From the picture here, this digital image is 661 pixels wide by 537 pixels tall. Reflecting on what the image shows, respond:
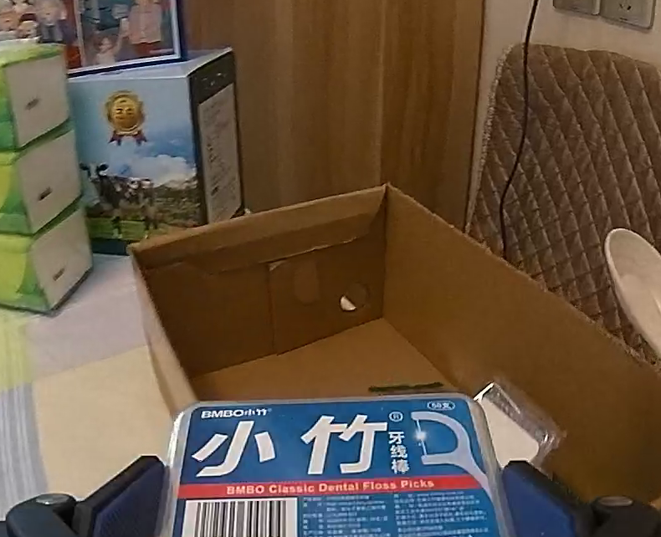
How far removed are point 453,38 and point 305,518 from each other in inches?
36.68

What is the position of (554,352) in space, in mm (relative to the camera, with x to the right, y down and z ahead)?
(138, 50, 365)

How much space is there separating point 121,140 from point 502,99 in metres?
0.556

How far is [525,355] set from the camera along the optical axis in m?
0.392

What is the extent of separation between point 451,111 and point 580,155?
26.9 cm

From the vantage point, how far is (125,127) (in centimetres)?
59.2

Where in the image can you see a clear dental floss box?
(334, 494)

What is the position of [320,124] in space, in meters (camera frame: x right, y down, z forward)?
(-0.014, -0.206, 0.876)

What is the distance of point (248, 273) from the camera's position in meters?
0.471

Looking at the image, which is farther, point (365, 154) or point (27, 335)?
point (365, 154)

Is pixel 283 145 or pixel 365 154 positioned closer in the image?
pixel 283 145

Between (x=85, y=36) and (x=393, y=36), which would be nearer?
(x=85, y=36)

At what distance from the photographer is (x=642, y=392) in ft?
0.988

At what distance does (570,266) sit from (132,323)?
595 mm

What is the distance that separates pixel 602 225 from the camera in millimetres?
782

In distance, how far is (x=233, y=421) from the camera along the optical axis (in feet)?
0.504

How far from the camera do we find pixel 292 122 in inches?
33.36

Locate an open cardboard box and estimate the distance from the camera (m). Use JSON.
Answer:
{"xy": [256, 272], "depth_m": 0.474}

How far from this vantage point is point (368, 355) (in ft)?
1.705

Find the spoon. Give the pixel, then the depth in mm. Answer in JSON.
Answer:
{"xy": [653, 305], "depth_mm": 224}
